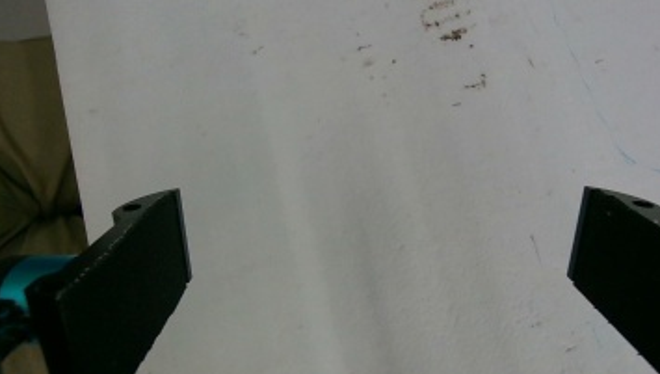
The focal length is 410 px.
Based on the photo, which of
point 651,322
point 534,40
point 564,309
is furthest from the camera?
point 534,40

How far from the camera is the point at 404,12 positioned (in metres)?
0.243

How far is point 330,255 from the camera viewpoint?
0.730 ft

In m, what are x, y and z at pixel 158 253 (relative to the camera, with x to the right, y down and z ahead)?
(-0.036, 0.014, 0.085)

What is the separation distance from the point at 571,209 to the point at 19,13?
50.75 inches

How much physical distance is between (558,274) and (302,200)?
14.4cm

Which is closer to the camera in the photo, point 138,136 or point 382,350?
point 382,350

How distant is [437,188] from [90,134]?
0.207 m

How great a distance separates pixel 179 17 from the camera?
25.1 cm

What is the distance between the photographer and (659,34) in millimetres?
233

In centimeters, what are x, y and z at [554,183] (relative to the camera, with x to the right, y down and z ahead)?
(12.5, -0.2, 22.2)

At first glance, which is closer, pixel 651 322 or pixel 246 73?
pixel 651 322

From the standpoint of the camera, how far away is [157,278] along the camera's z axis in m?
0.084

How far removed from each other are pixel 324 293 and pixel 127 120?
6.12 inches

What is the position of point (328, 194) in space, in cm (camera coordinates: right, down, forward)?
(-0.1, 0.4, 22.8)

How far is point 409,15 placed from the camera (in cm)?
24.3

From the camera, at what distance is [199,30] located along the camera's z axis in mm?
249

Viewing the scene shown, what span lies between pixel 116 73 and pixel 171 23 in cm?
4.6

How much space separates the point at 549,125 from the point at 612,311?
16.9cm

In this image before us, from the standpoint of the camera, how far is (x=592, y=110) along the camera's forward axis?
0.746 ft

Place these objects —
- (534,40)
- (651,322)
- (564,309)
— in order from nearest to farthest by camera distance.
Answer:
(651,322) → (564,309) → (534,40)

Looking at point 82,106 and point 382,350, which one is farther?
point 82,106

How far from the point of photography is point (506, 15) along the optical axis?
0.240 m
